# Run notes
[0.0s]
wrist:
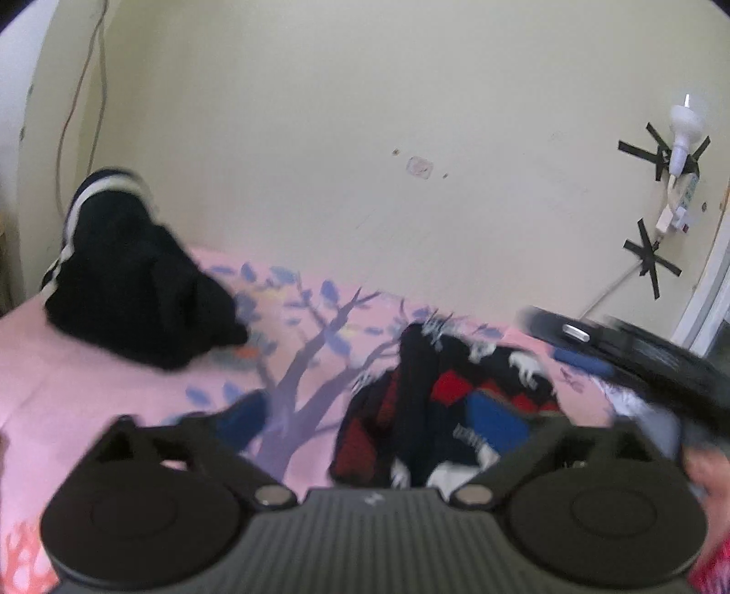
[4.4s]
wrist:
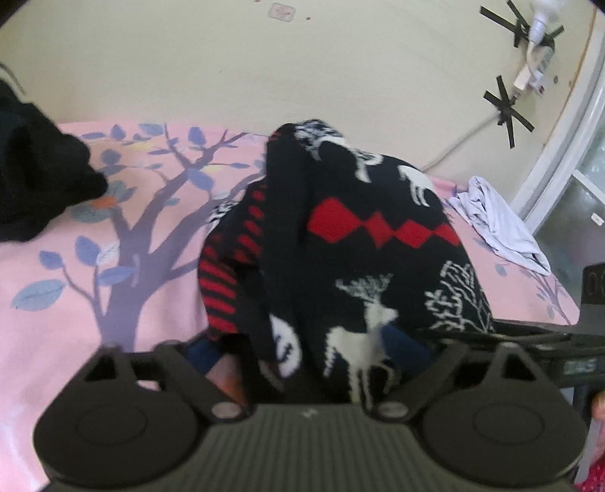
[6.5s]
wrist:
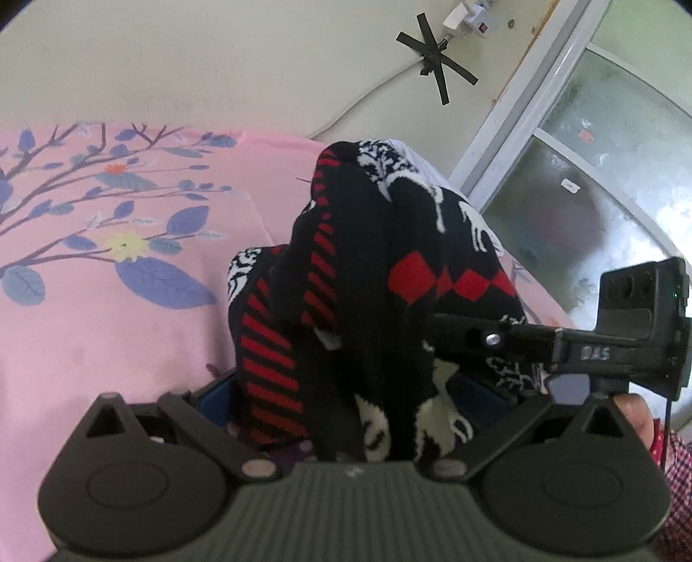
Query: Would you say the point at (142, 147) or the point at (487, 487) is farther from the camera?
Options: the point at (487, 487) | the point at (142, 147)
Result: the point at (142, 147)
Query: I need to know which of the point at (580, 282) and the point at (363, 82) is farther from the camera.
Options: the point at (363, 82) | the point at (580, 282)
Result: the point at (580, 282)
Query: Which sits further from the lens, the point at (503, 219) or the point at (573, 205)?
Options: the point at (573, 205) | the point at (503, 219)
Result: the point at (503, 219)
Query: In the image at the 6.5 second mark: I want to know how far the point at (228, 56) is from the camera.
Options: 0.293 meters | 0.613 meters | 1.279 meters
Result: 0.293 meters
